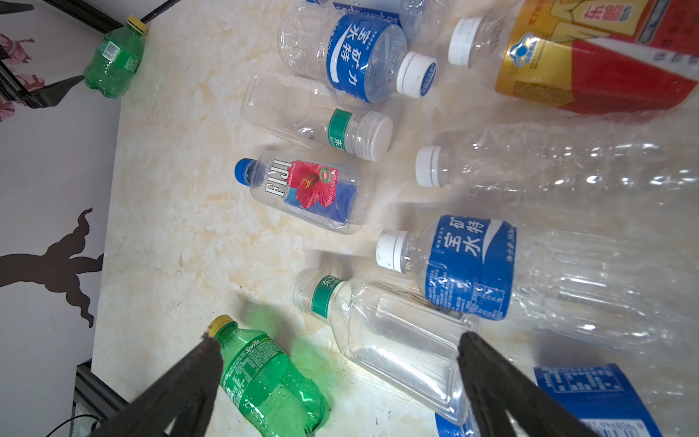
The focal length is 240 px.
Is the green Sprite bottle located at (264, 382) farther left than the robot hand? Reply YES or NO. Answer: YES.
Starting from the red-gold labelled bottle located at (597, 57), which way in the image do you go to reach the green Sprite bottle located at (264, 382): up or down? Answer: Down.
From the camera's view, to reach the green Sprite bottle located at (264, 382), which way must the red-gold labelled bottle located at (597, 57) travel horizontally? Answer: Left.
would the gripper's fingertips end up short of the red-gold labelled bottle located at (597, 57) after going 4 cm forward? Reply YES or NO. Answer: YES.
Seen from the camera, does the red-gold labelled bottle located at (597, 57) appear farther or closer than the green Sprite bottle located at (264, 382)? Answer: Closer.
